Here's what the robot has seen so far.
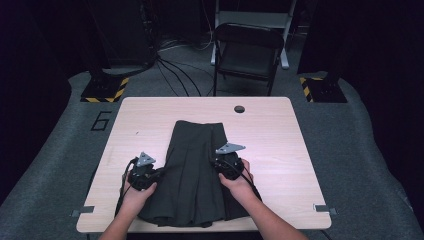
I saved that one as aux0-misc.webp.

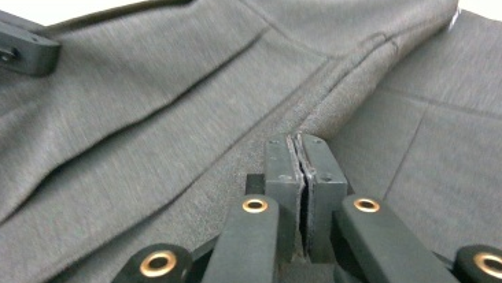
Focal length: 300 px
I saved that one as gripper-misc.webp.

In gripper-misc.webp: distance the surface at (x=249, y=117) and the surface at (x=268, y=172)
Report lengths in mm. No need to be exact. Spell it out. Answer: one hundred four millimetres
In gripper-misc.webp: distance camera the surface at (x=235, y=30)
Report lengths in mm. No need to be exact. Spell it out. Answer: two hundred sixteen millimetres
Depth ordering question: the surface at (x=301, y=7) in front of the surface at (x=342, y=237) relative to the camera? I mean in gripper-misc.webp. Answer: nope
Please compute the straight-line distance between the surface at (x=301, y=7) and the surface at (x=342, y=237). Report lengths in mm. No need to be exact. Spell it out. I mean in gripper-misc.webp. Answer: one hundred ninety-two millimetres
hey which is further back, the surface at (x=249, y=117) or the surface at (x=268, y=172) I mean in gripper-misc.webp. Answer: the surface at (x=249, y=117)
